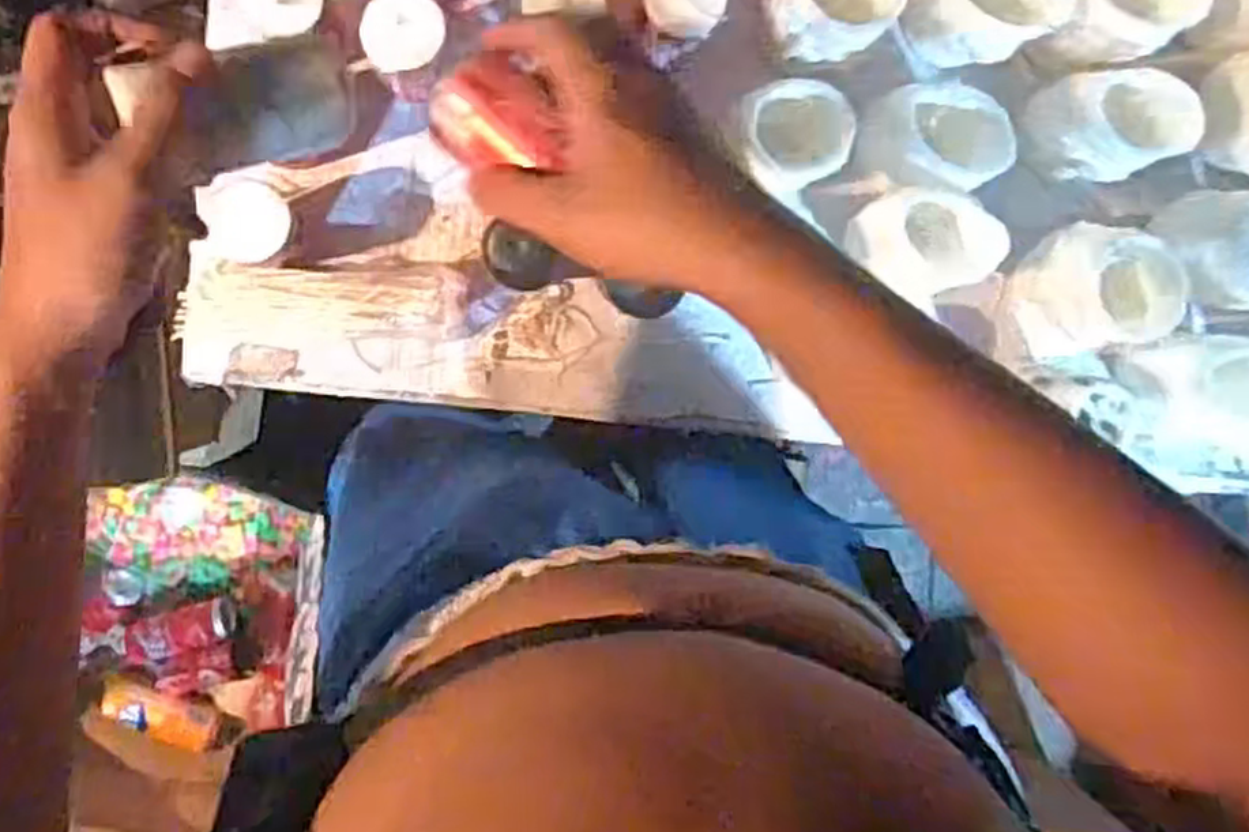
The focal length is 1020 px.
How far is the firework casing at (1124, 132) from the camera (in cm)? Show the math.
Endpoints: (1021, 137), (1206, 117)
Physical size ≈ 12.0 cm
Apparent size = √((1206 − 1021)² + (137 − 117)²) = 186 px
Distance = focal length × physical size / apparent size = 1020 × 12.0 / 186 = 65.8 cm
